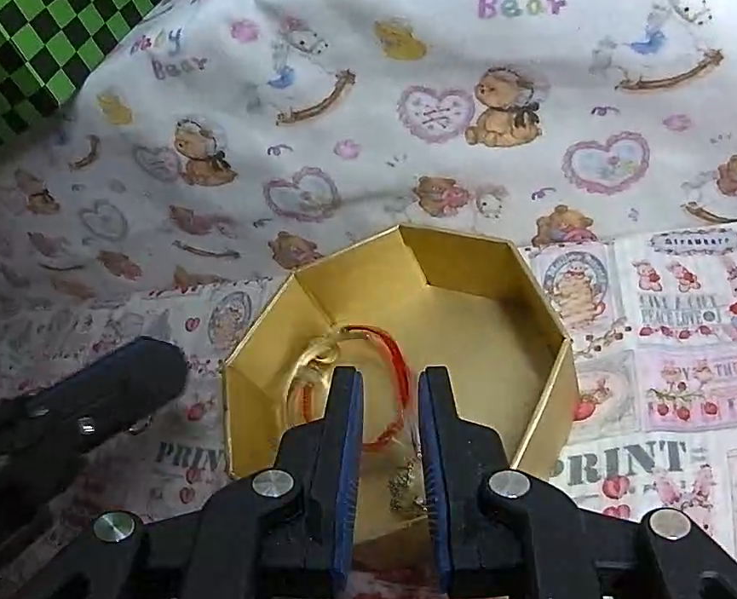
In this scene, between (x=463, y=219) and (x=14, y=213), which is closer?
(x=463, y=219)

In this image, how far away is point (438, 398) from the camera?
10.9 cm

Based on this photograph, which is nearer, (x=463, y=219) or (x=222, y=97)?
(x=222, y=97)

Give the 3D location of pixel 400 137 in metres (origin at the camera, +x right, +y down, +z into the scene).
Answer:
(0.012, -0.062, 0.195)

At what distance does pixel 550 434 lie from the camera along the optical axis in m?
0.15

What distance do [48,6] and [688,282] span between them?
0.964ft

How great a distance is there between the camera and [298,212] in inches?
9.35

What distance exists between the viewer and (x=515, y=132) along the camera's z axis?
18.4 centimetres

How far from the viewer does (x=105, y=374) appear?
0.14 metres

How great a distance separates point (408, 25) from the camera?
0.15m

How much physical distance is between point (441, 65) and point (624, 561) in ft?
0.52

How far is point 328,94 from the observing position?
0.19 metres

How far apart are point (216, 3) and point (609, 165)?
164 mm

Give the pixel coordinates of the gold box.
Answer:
[549, 345]

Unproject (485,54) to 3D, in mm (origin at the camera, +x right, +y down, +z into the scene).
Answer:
(38, -81, 156)

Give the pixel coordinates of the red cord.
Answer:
(390,355)

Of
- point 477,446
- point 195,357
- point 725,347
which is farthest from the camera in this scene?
point 195,357

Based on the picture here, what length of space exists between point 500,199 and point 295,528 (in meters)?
0.17

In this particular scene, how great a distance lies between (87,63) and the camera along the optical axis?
19.3cm
